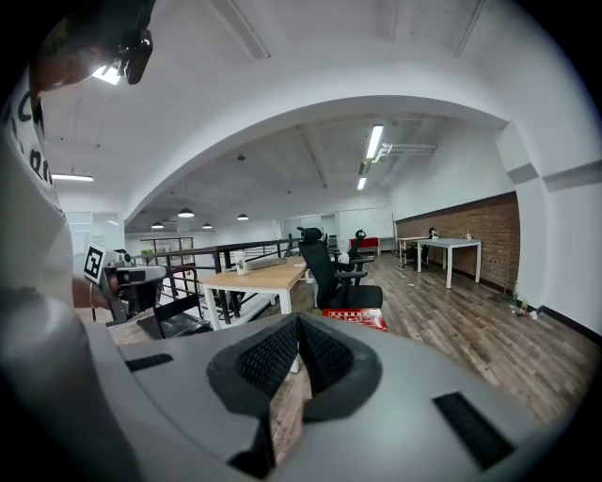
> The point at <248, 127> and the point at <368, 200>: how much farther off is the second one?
Approx. 14.2 feet.
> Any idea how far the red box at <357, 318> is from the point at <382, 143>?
Approx. 11.7 feet.
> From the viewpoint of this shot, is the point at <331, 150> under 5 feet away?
Nope.
